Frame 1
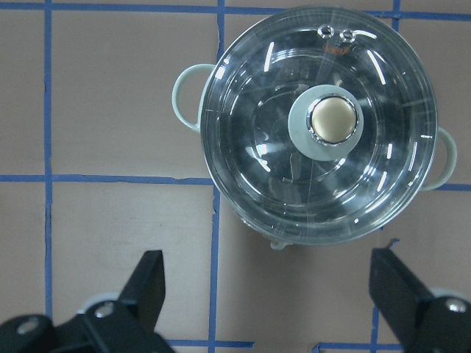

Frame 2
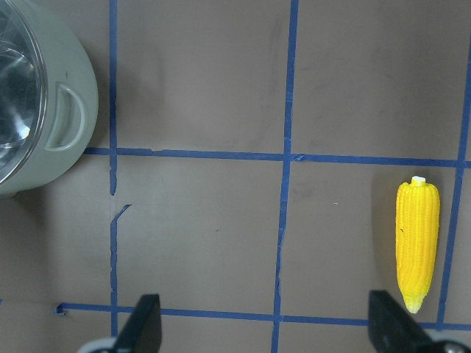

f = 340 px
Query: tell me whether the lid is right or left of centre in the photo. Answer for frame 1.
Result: right
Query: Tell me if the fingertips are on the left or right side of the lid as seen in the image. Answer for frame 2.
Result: right
